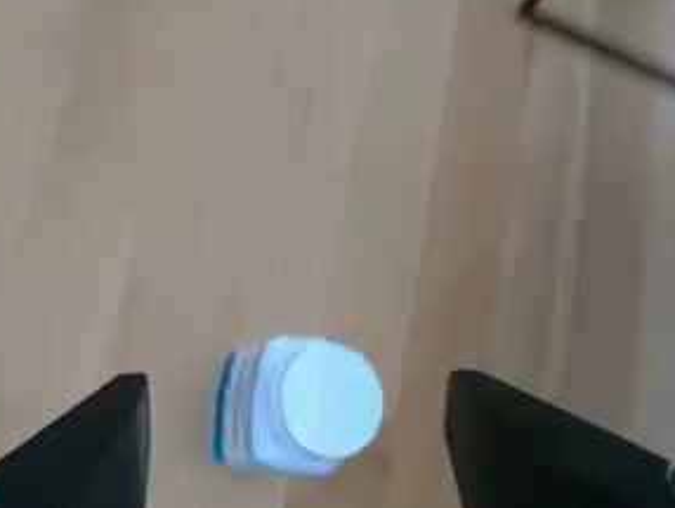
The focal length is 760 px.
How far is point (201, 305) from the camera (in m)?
0.342
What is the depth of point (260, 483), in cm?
33.3
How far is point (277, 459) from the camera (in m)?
0.270
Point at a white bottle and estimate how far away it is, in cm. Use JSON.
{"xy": [296, 407], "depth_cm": 25.6}
